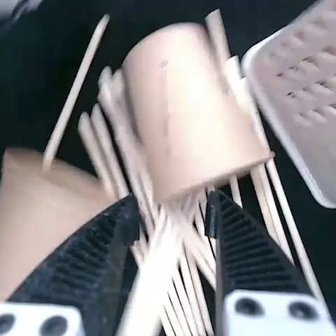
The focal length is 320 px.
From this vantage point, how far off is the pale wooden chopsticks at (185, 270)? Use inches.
It's 9.2 in away.

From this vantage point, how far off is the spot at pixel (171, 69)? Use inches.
It's 6.9 in away.

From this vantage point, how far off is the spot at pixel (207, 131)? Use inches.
It's 6.6 in away.

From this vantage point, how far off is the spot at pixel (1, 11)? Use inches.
It's 8.3 in away.

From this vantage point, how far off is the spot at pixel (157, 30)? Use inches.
It's 9.1 in away.

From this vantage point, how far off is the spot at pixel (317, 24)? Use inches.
It's 6.7 in away.

